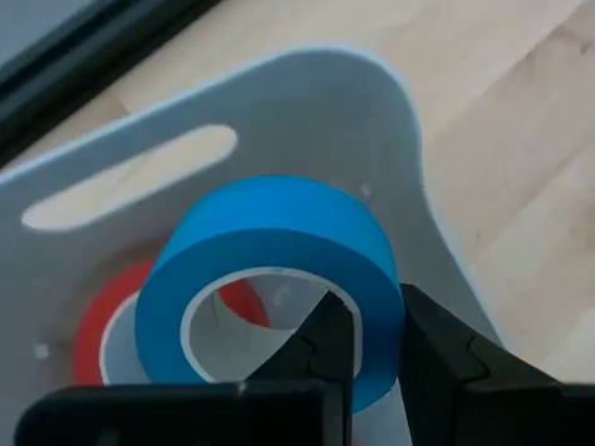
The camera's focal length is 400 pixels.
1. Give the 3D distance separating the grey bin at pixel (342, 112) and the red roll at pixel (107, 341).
approx. 0.10 m
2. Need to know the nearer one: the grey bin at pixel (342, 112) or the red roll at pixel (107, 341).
the grey bin
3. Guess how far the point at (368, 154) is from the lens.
approx. 0.12 m
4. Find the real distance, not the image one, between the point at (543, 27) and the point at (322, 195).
approx. 0.16 m
